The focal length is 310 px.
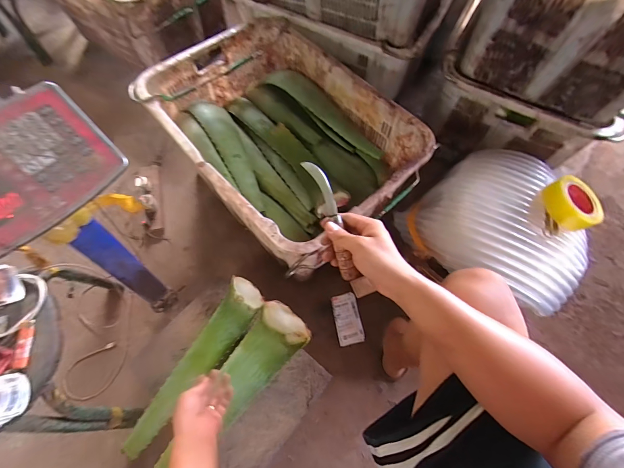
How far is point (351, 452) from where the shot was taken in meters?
0.80

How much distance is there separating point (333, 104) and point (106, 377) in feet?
3.31

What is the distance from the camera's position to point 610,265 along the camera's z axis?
1104 millimetres

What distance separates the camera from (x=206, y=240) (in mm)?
1030

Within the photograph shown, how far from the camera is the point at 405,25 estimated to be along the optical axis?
33.94 inches

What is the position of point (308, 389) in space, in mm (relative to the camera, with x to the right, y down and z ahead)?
(-8, 375, 748)

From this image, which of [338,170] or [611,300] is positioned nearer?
[338,170]

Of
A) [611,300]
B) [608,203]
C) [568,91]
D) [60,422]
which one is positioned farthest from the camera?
[608,203]

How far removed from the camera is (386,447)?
1.508 feet

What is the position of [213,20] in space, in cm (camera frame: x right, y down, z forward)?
(-42.4, -91.8, 133.6)

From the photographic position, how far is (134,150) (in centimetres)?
115.5

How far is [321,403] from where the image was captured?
0.83 m

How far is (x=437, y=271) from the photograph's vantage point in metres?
0.86

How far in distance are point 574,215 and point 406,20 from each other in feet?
2.14

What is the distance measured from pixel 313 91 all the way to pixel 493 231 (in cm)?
64.2

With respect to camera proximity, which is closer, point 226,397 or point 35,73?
point 226,397

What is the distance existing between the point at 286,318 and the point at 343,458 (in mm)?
414

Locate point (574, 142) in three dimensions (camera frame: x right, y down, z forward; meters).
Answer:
(0.680, -0.238, 0.806)

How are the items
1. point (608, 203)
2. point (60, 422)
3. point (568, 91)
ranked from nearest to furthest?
point (60, 422)
point (568, 91)
point (608, 203)

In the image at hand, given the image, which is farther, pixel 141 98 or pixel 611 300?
pixel 611 300

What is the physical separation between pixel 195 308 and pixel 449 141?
960 mm

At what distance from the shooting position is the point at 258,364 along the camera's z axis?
0.71 m

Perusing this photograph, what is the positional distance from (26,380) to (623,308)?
61.79 inches
